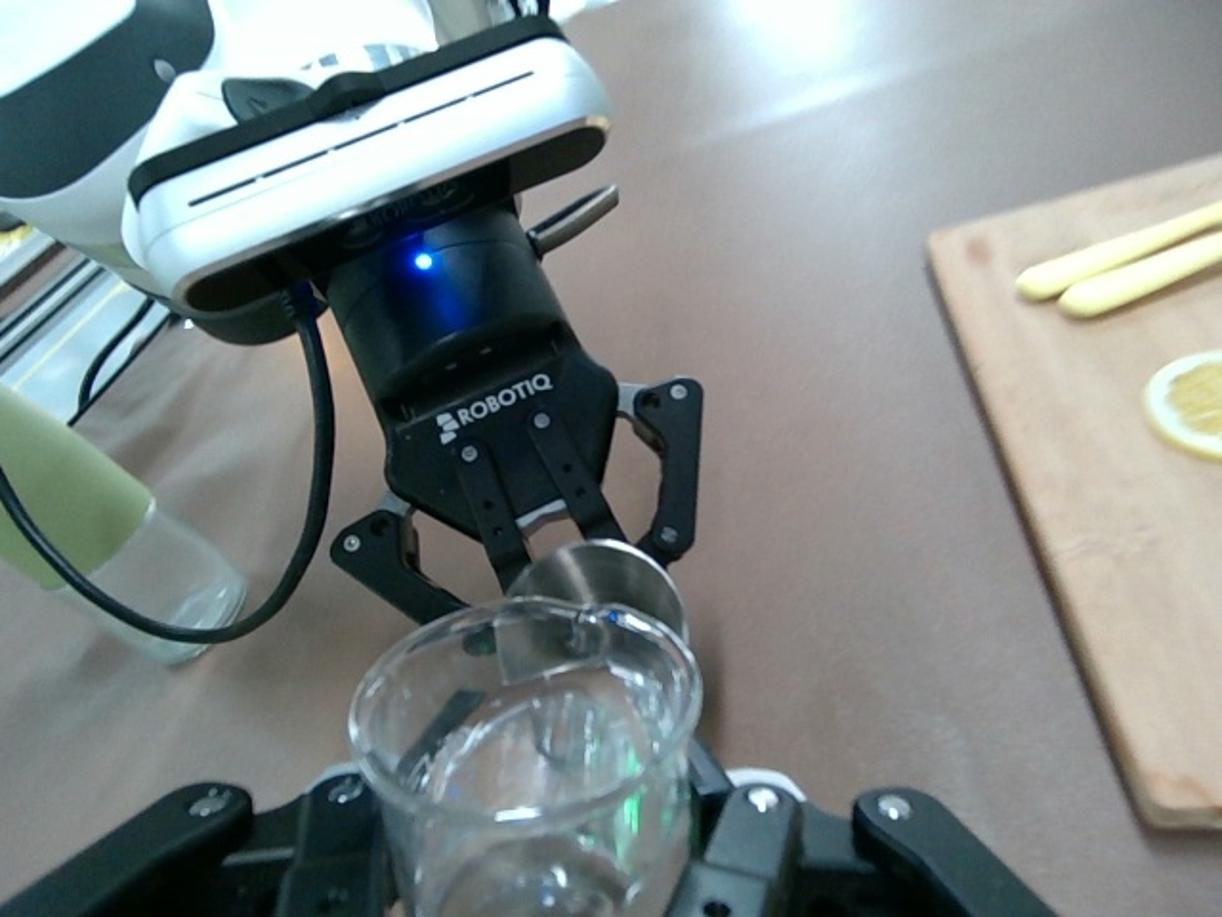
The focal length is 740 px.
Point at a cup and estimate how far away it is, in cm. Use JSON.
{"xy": [520, 734], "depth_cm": 13.5}
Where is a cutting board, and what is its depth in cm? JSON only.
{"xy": [1121, 511], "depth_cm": 27.0}
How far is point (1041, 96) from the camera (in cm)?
52.9
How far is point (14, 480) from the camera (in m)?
0.36
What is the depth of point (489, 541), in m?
0.21
